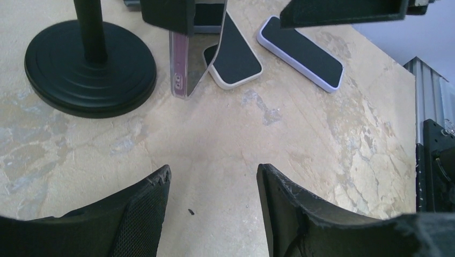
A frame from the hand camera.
Suppose the picture is rotated 180 degrees. Which side of the gripper would the phone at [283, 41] then be on, left or right?

Left.

To close the horizontal gap between the phone and the gripper by moving only the phone, should it be shifted right or left?

Left.

